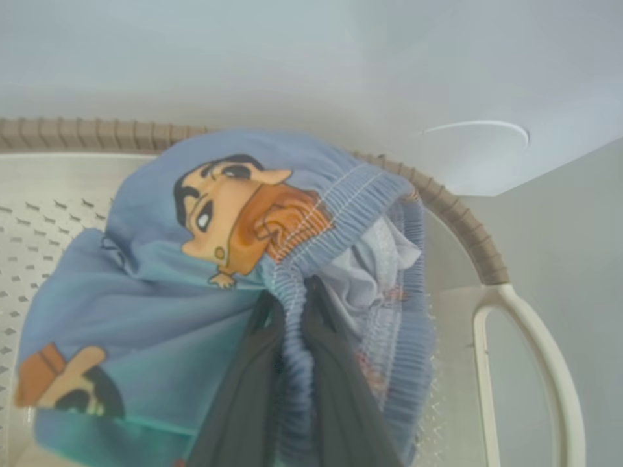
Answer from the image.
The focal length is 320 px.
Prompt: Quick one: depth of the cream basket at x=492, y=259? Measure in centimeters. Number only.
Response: 14.2

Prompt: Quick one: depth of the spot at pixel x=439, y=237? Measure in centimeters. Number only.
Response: 15.4

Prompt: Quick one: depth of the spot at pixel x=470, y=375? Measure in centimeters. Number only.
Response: 15.9

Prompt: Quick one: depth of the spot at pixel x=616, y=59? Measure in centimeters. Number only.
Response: 11.7

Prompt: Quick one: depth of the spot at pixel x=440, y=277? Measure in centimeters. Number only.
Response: 16.5

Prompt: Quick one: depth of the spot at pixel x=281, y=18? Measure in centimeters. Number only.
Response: 9.0

